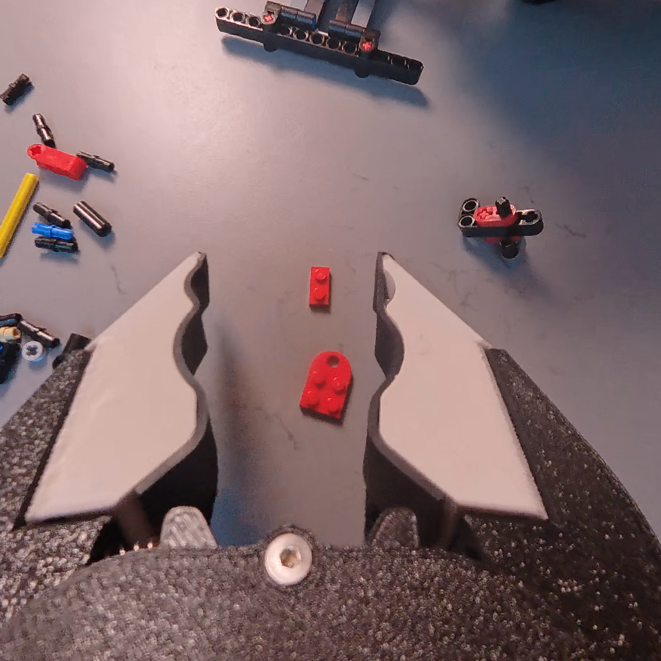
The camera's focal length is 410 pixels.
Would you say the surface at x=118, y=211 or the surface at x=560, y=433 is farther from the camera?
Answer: surface at x=118, y=211
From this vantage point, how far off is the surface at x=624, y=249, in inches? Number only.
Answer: 7.4
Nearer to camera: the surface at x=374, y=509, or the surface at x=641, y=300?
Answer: surface at x=374, y=509
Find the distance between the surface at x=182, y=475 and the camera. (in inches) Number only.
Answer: 2.7
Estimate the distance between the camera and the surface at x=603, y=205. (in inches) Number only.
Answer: 7.6
